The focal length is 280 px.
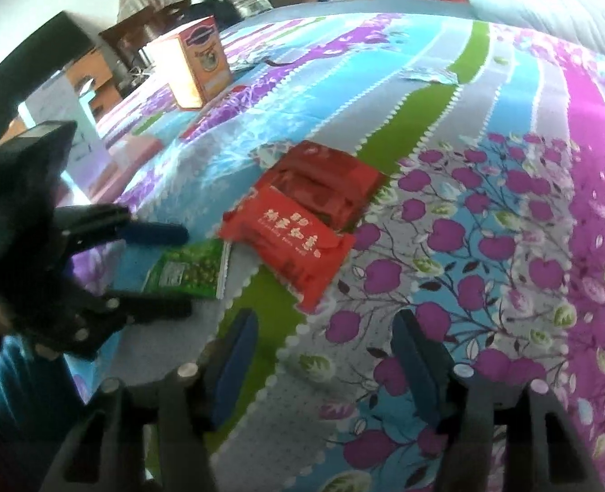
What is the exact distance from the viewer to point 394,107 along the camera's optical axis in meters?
0.251

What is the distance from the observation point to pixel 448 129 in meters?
0.212

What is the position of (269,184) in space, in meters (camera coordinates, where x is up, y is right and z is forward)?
(0.042, -0.023, 0.188)

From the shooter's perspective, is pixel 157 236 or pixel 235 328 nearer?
pixel 235 328

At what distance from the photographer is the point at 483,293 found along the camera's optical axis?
0.414 ft

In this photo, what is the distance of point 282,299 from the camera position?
0.157m

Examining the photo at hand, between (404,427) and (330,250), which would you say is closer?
(404,427)

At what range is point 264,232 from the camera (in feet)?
0.552

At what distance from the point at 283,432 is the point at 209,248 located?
0.446 ft

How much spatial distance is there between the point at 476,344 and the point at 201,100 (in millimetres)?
451

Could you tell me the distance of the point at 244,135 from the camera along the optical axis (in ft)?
0.942

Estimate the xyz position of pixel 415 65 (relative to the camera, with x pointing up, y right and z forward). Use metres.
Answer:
(0.255, 0.154, 0.306)

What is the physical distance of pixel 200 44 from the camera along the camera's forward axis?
0.311 m

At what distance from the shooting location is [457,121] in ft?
0.707

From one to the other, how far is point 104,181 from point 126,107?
497 millimetres

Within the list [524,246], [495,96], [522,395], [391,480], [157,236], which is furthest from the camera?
[495,96]

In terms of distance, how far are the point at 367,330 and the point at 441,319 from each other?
39mm
